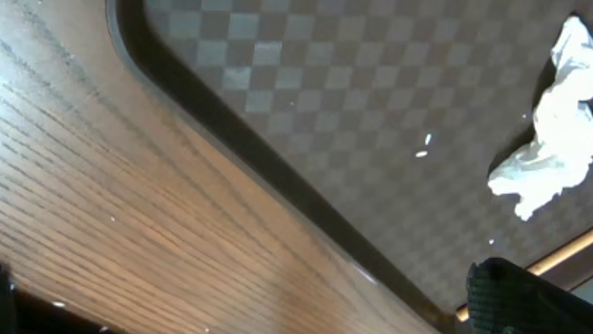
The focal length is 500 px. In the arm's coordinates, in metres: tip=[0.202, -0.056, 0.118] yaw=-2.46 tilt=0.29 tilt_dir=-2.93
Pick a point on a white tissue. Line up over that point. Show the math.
White tissue: at (546, 167)
Going straight down, the gripper lands at: (152, 24)
Gap right in the image: about 0.219 m
Gap up in the image: about -0.104 m
Image right, in the arm's axes = (cos(yaw), sin(yaw)) = (cos(-2.46), sin(-2.46)) = (-0.777, -0.630)
Image up, in the arm's axes = (-sin(yaw), cos(yaw)) = (0.630, -0.777)
Move = gap right * image right + gap up * image up = 0.219 * (-0.777, -0.630) + (-0.104) * (0.630, -0.777) = (-0.236, -0.057) m
Goal = tip + move = (0.202, -0.056) + (-0.236, -0.057) = (-0.034, -0.113) m
Length of the move = sqrt((-0.236)^2 + (-0.057)^2) = 0.243 m
Lined up before the move (within 0.02 m)? 0.243 >= 0.02, so no
